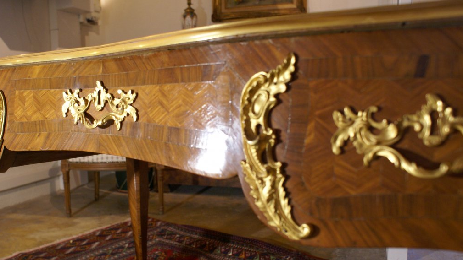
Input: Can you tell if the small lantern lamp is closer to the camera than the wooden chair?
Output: nope
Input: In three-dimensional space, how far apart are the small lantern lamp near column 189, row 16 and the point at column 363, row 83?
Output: 3.26m
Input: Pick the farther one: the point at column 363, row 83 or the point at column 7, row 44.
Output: The point at column 7, row 44 is the more distant one.
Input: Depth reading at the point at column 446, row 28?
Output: Somewhere near 1.14m.
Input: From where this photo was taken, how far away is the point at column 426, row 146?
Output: About 1.17m from the camera.
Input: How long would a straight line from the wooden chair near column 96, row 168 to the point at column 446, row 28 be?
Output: Roughly 2.65m.
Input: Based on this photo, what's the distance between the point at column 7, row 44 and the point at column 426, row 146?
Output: My estimate is 3.30m.
